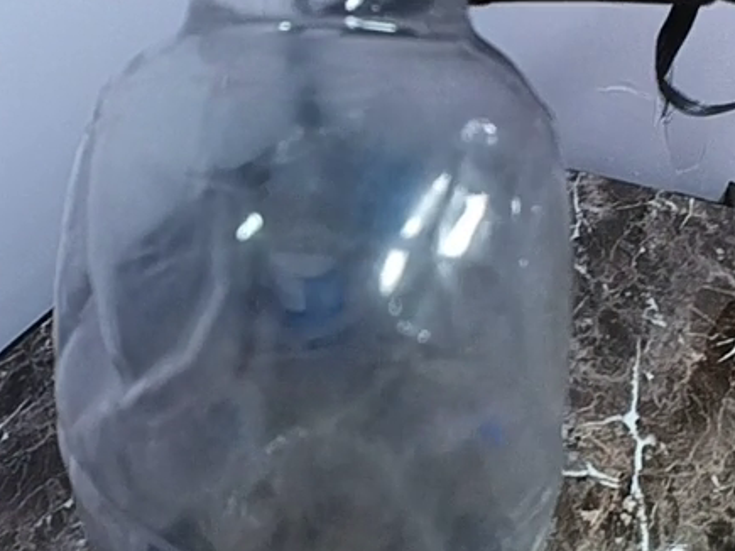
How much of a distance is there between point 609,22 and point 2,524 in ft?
3.007

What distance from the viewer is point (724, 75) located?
2.224 ft

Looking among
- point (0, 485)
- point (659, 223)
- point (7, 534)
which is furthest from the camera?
point (659, 223)

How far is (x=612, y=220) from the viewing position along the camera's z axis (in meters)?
0.692

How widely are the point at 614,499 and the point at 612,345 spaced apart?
171 millimetres

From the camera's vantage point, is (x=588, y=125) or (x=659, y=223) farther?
(x=588, y=125)

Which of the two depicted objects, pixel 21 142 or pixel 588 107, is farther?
pixel 588 107

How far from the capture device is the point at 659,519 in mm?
382

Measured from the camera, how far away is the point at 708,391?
0.472 m

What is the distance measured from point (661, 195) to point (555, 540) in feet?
1.755

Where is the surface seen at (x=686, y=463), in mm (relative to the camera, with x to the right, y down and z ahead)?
(267, 158, 417)

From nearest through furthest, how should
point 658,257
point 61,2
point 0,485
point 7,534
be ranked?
point 7,534 < point 0,485 < point 61,2 < point 658,257

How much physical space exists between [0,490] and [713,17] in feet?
3.225

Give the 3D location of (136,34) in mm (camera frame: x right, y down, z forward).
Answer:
(-283, -296, 631)

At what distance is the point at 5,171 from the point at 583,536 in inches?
25.02

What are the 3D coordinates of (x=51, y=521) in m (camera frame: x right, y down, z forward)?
(-0.250, 0.205, 0.394)

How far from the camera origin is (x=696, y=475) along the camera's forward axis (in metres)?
0.407

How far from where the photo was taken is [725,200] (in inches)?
29.85

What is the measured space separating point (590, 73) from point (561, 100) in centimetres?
6.4

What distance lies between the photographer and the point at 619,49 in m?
0.733

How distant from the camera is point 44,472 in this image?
43.0 centimetres

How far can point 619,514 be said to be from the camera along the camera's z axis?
391 mm
